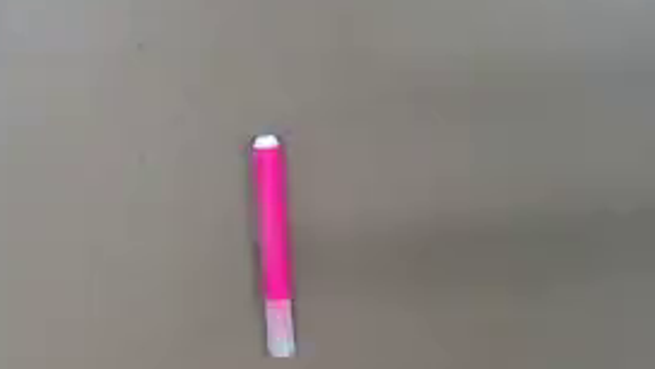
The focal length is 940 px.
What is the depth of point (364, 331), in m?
0.571
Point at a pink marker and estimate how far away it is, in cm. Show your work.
Location: (266, 148)
Opposite edges: (267, 135), (281, 357)
Size in pixels = sqrt((281 - 267)**2 + (357 - 135)**2) = 222 px
Real size ~ 13.4 cm
Distance from the camera = focal length * real size / size in pixels = 940 * 13.4 / 222 = 56.7 cm
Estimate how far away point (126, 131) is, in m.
0.550
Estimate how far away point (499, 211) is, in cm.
55.6
